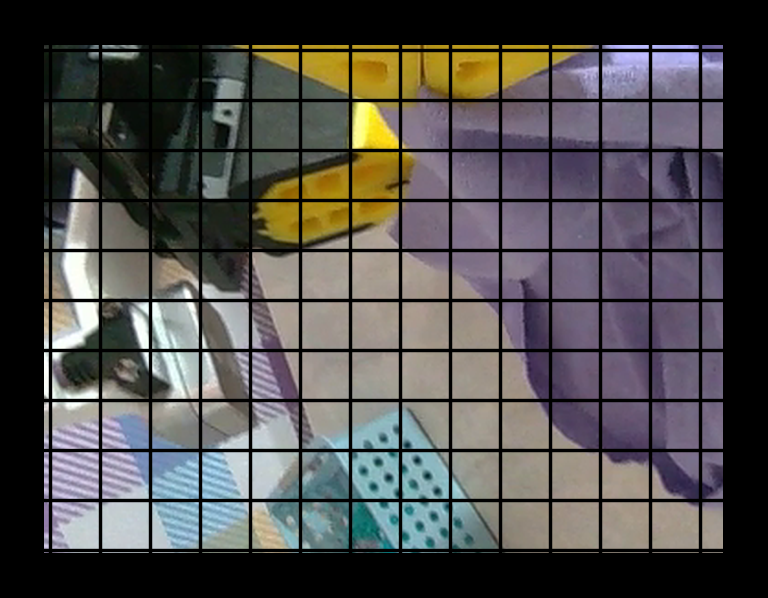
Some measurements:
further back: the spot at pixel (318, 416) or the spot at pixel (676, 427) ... The spot at pixel (318, 416).
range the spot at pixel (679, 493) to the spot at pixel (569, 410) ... 90 millimetres.
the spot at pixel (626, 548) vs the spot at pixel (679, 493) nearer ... The spot at pixel (679, 493).
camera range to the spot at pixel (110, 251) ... 213 millimetres.
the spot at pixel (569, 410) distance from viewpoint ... 437 millimetres.
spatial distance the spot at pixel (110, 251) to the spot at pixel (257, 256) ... 516 millimetres.
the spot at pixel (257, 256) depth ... 727 millimetres.
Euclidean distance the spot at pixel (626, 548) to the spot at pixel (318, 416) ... 373 millimetres.
